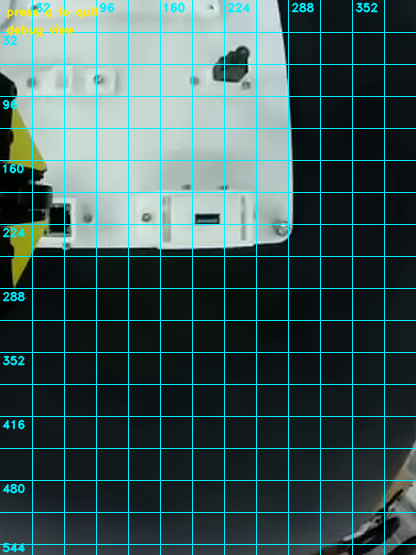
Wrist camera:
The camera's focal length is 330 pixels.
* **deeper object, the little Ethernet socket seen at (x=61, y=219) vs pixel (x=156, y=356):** Pixel (x=156, y=356).
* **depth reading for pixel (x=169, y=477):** 8.9 inches.
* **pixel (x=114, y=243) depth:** 6.6 inches.
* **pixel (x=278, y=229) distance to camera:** 7.3 inches.
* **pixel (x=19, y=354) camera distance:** 7.0 inches.
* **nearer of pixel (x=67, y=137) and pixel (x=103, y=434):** Pixel (x=67, y=137).
